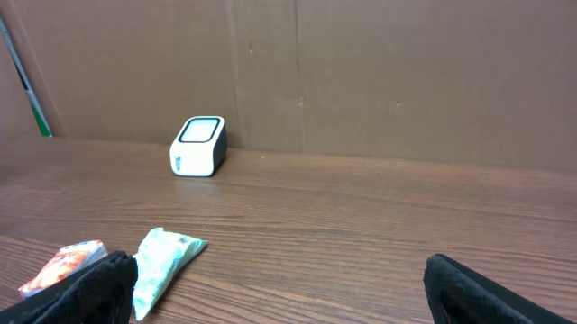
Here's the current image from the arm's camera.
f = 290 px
How big is the sideways gap from the hand to the green packet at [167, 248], and which way? Use a full sentence.
Answer:
Lining my fingers up with the green packet takes a sideways move of 14.2 centimetres to the left.
How far away along the pointing direction is the green packet from the gripper fingertips? Use a full sentence.
Answer:
The axial distance from the jaws to the green packet is 19.9 centimetres.
